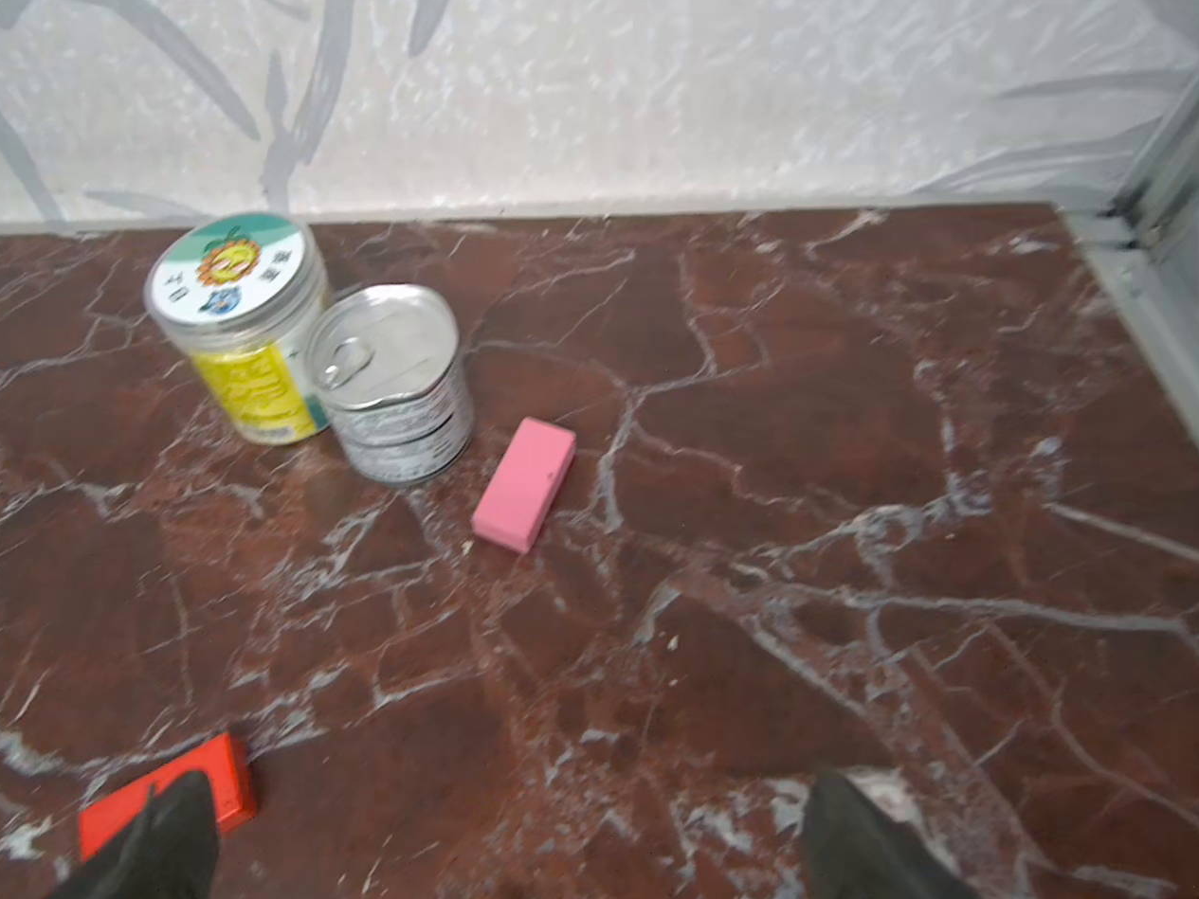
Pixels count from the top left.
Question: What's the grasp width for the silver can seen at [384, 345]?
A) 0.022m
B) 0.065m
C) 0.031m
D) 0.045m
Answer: B) 0.065m

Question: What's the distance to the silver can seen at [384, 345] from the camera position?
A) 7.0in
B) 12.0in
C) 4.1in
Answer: B) 12.0in

